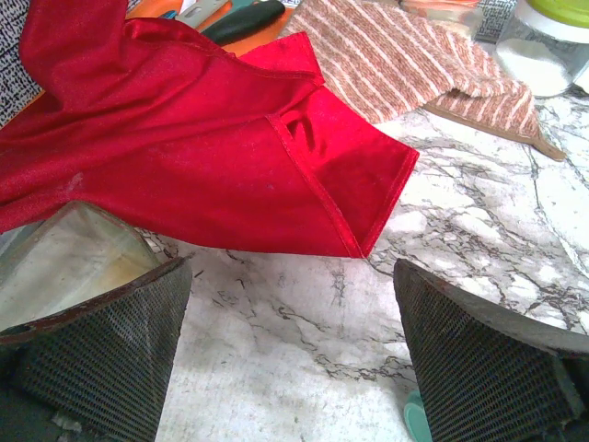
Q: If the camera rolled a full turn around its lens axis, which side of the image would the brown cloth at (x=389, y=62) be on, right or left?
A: Right.
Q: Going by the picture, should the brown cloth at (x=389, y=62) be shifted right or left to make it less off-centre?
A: Left.
